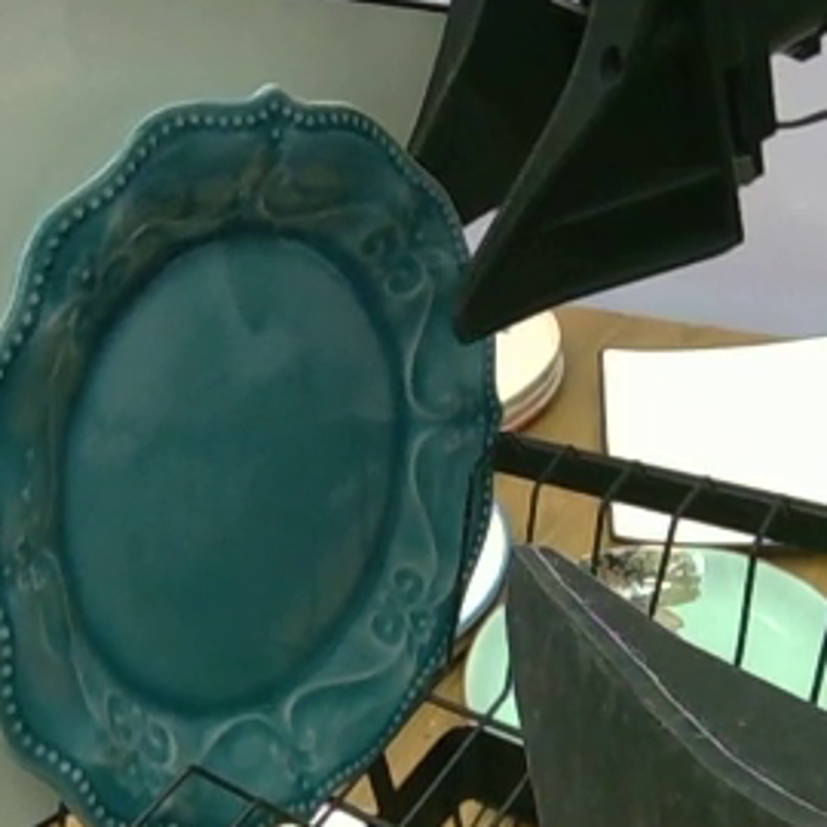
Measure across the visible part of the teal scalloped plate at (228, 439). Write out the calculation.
Real size ≈ 19.0 cm
Opposite edges: (190, 105), (276, 823)
Apparent size = √((276 - 190)² + (823 - 105)²) = 723 px
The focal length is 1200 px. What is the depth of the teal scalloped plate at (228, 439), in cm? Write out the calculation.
Depth = focal length × real size / apparent size = 1200 × 19.0 / 723 = 31.5 cm
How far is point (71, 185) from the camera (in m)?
0.282
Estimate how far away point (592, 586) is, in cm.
12.5
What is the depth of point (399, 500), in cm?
38.4
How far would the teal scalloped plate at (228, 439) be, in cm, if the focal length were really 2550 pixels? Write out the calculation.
Depth = focal length × real size / apparent size = 2550 × 19.0 / 723 = 67.0 cm
